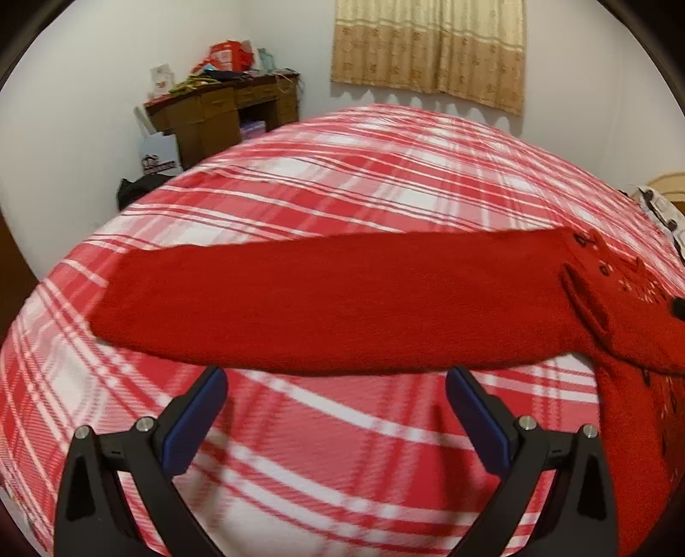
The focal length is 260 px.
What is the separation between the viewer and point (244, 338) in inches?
5.51

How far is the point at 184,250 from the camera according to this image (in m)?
0.191

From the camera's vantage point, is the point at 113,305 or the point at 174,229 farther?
the point at 174,229

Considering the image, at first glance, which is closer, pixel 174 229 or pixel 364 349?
pixel 364 349

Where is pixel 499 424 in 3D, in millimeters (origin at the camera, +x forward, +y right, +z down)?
(65, 54, 43)

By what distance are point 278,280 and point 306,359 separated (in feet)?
0.201

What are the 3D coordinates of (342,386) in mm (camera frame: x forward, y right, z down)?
(127, 4, 48)

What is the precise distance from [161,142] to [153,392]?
5.987 ft

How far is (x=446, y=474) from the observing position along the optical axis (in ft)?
0.309

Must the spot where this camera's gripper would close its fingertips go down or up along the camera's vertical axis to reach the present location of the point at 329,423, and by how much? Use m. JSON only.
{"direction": "down", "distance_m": 0.028}

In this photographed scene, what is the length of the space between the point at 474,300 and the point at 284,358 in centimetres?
13.0

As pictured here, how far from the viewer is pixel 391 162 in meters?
0.351

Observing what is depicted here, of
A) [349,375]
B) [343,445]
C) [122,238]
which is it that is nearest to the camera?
[343,445]

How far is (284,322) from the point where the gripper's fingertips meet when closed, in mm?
38

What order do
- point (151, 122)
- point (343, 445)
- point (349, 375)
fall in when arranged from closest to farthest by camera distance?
1. point (343, 445)
2. point (349, 375)
3. point (151, 122)

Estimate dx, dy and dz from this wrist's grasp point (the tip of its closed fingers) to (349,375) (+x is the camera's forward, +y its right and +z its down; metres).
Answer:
(0.002, 0.008, 0.009)

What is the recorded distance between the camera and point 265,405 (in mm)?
118

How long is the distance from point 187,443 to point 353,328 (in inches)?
4.13

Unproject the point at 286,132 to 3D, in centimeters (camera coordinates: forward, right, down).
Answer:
(46.4, -10.0, -33.2)

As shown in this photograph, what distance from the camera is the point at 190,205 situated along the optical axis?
25.4 centimetres

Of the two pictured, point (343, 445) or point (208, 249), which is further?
point (208, 249)

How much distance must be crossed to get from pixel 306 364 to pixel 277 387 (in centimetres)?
2.0

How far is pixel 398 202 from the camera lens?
26.7cm

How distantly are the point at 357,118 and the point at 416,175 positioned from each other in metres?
0.472

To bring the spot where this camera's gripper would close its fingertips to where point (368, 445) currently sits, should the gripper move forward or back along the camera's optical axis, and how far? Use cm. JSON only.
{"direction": "back", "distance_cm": 2.4}

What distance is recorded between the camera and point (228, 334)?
0.141 metres

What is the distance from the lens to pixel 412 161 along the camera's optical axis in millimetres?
361
